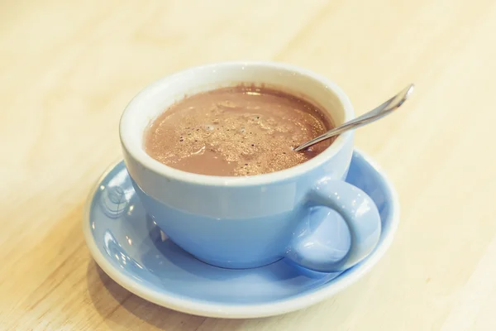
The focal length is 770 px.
What length does the blue saucer at (207, 282) have?
A. 0.029 m
B. 0.062 m
C. 0.132 m
Answer:
C
teleop here, will the blue cup at (254, 199) fit between the pads at 0.2 m open?
A. No
B. Yes
Answer:
B
Depth of the hot chocolate at (236, 132) from the viewer?
A. 0.795 m
B. 0.374 m
Answer:
B
What's the physical length of the hot chocolate at (236, 132)?
A. 0.092 m
B. 0.190 m
Answer:
A
